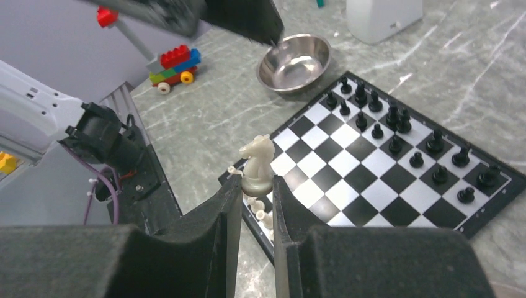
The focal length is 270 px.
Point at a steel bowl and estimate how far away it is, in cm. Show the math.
Position in the image: (293, 65)
Edge pixels: (263, 85), (326, 40)
Apparent size = sqrt((326 - 263)^2 + (85 - 40)^2) = 77 px
Real size: about 13.7 cm
Distance from the camera = focal length * real size / apparent size = 270 * 13.7 / 77 = 48.0 cm
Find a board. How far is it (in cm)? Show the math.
Position in the image: (356, 183)
Edge pixels: (290, 119), (479, 230)
Apparent size = sqrt((479 - 290)^2 + (230 - 119)^2) = 219 px
Real size: about 28.1 cm
Distance from the camera = focal length * real size / apparent size = 270 * 28.1 / 219 = 34.6 cm
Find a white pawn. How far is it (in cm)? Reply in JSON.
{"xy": [262, 215], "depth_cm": 35.8}
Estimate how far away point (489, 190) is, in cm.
29.3
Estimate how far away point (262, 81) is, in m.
0.487
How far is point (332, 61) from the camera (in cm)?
50.0
